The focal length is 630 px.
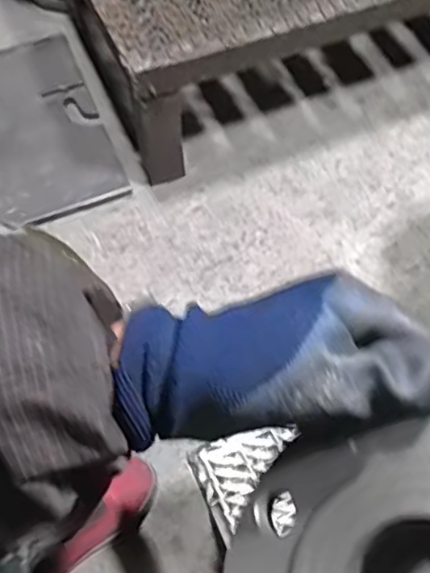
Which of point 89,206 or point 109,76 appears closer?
point 89,206

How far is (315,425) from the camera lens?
10.63 inches

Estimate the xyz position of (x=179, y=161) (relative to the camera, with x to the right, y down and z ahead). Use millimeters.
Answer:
(-48, -174, 926)

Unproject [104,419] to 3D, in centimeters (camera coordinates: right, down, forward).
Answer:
(-3.8, 4.7, 21.9)

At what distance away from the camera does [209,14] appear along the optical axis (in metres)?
0.80

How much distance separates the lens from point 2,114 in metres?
0.99

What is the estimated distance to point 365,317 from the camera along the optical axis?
0.820ft

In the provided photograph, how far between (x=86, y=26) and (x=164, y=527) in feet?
2.56

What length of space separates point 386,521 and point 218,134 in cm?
79.1

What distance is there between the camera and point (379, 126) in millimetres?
963

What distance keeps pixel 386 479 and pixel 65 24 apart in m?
1.01

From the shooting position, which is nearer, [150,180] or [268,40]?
[268,40]

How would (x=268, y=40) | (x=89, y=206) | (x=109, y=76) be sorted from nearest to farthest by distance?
(x=268, y=40) → (x=89, y=206) → (x=109, y=76)

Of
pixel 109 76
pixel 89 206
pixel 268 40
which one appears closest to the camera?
pixel 268 40

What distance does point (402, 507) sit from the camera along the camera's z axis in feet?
0.77

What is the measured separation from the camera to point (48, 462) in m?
0.22

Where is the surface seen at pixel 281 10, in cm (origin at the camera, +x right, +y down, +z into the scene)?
(8.2, -33.0, 79.7)

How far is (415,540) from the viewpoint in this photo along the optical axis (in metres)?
0.39

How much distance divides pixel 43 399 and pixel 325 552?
12.6cm

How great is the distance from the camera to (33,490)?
9.01 inches

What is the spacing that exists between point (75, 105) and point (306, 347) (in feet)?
2.82

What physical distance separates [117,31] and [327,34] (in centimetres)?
25.5
